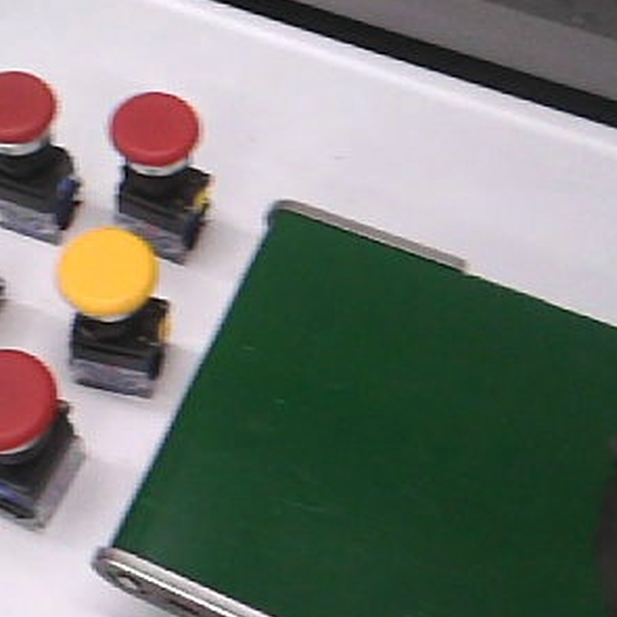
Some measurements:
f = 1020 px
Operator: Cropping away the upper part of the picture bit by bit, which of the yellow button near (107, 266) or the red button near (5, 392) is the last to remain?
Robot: the red button
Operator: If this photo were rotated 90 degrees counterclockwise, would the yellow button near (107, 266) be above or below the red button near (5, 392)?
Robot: above
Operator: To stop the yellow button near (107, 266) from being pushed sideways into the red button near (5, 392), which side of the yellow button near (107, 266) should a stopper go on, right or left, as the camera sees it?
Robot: left
